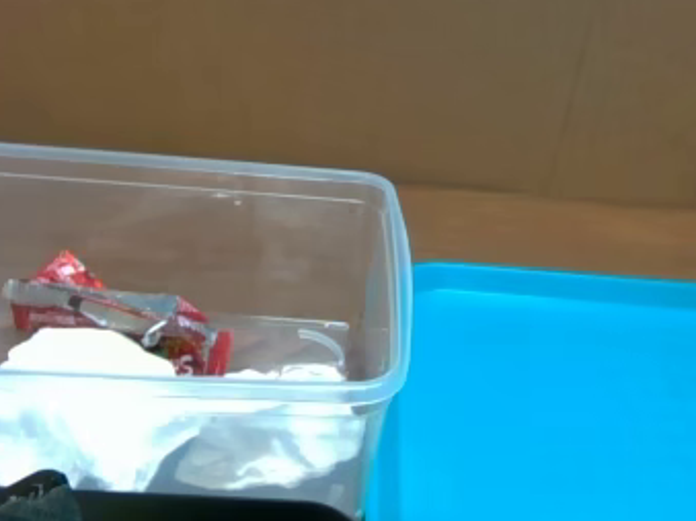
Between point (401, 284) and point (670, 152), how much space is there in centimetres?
43.7

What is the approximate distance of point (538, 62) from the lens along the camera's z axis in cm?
55.7

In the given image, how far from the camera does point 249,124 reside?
1.987 ft

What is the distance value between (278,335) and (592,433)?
187mm

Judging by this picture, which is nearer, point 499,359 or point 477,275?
point 499,359

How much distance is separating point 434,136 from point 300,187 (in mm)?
257

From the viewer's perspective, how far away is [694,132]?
1.895 ft

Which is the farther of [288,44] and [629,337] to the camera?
[288,44]

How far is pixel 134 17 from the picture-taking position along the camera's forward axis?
566 mm

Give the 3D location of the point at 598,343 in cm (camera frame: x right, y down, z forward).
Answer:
(15.9, 5.3, 40.9)

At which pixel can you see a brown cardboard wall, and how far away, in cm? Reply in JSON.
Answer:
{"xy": [358, 25], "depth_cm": 55.4}

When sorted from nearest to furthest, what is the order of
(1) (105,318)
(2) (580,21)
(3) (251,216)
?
(1) (105,318) → (3) (251,216) → (2) (580,21)

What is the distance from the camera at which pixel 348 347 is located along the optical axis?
39.6cm

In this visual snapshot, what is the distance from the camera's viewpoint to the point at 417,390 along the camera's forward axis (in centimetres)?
36.0

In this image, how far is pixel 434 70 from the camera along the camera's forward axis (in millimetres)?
568

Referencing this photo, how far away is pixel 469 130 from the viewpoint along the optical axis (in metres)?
0.592

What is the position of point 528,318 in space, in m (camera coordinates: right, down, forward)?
(0.118, 0.038, 0.427)
